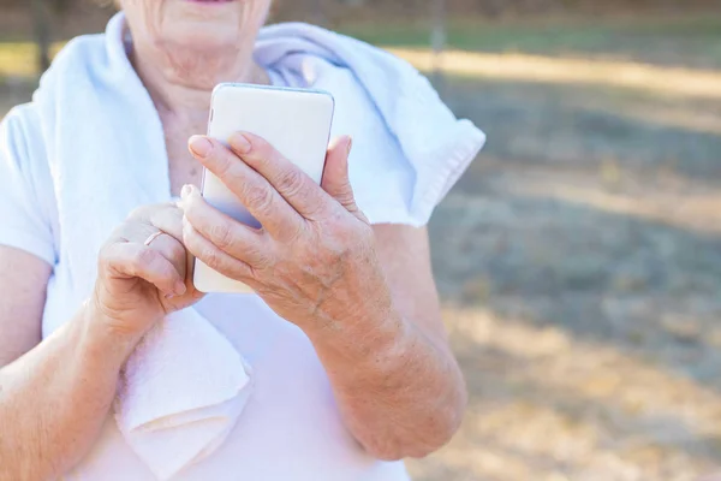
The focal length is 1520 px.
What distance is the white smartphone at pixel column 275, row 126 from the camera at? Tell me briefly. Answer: 98.8 cm, roughly.
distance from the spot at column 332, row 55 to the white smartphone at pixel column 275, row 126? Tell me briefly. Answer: ~35.5 cm
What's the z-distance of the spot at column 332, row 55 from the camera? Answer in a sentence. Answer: It's roughly 133.1 cm from the lens.
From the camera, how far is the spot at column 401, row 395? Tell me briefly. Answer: Estimated at 117.9 cm.
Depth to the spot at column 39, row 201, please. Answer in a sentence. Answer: That's 119.6 cm.
